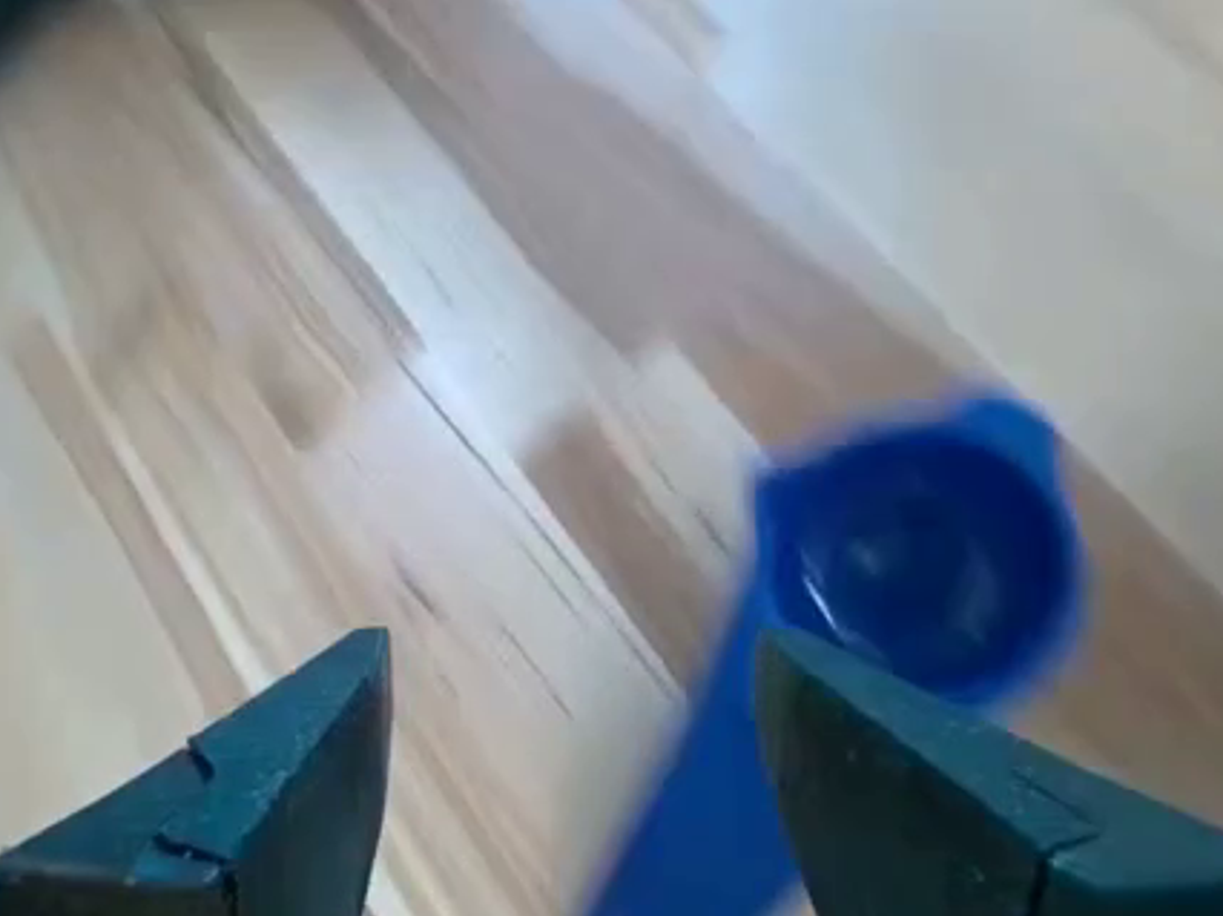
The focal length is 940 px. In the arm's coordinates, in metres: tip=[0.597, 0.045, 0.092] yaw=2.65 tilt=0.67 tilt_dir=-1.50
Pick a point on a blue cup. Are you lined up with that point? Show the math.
Blue cup: at (917, 541)
Going straight down, the gripper lands at: (703, 672)
Error right in the picture ≈ 0.039 m
Error up in the picture ≈ 0.024 m
Picture right, in the arm's axes = (cos(yaw), sin(yaw)) = (cos(2.65), sin(2.65)) = (-0.882, 0.472)
Picture up, in the arm's axes = (-sin(yaw), cos(yaw)) = (-0.472, -0.882)
Move = error right × picture right + error up × picture up = 0.039 × (-0.882, 0.472) + 0.024 × (-0.472, -0.882) = (-0.046, -0.003) m
Goal = tip + move = (0.597, 0.045) + (-0.046, -0.003) = (0.551, 0.042) m
Length of the move = √((-0.046)² + (-0.003)²) = 0.046 m
Lined up (within 0.02 m)? 0.046 ≥ 0.02, so no
